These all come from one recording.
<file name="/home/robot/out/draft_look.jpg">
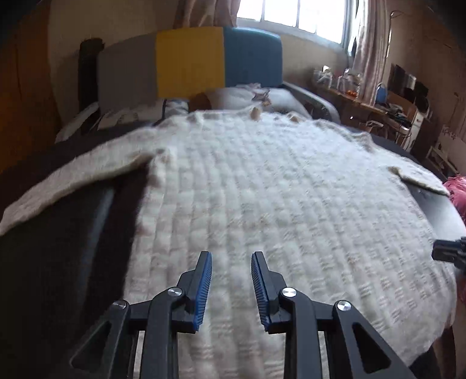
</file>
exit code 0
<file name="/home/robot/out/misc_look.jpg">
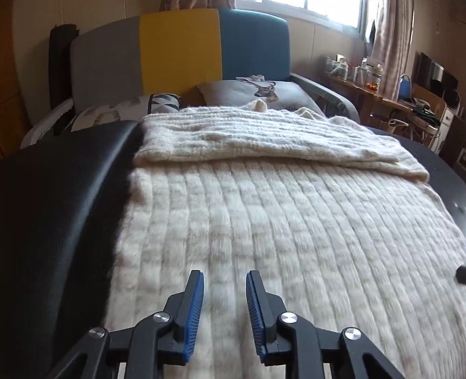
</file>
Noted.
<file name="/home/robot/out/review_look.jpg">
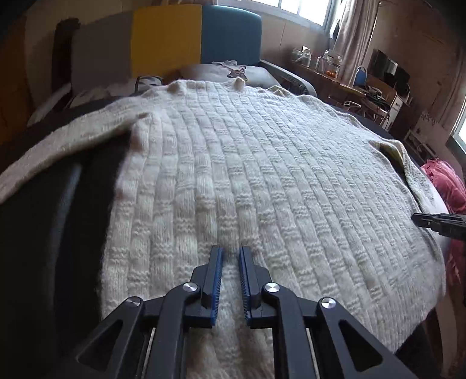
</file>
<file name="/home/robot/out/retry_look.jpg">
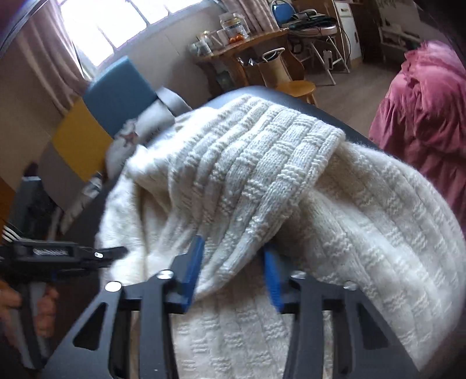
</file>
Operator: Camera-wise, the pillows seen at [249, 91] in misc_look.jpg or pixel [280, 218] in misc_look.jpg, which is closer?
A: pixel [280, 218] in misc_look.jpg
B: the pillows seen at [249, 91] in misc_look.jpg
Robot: A: pixel [280, 218] in misc_look.jpg
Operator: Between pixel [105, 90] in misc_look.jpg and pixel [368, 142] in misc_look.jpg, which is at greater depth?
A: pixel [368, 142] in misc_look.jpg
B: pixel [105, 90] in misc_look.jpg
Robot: B: pixel [105, 90] in misc_look.jpg
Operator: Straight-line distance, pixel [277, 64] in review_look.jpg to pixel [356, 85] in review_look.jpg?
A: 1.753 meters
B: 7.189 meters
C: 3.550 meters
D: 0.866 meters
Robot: D: 0.866 meters
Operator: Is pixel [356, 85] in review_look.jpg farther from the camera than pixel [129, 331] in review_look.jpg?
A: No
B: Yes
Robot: B: Yes
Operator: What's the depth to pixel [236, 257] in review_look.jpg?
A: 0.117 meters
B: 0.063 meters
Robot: A: 0.117 meters
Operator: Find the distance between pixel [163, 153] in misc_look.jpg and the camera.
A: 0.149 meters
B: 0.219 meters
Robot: B: 0.219 meters
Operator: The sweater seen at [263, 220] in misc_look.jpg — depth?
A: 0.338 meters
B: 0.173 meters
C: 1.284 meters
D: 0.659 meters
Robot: B: 0.173 meters
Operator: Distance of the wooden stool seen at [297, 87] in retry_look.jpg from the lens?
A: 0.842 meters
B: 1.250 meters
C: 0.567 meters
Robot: A: 0.842 meters
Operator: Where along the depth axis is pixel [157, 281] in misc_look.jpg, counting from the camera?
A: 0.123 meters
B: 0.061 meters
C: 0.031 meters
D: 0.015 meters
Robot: A: 0.123 meters
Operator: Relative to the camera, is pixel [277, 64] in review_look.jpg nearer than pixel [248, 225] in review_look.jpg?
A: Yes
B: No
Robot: B: No
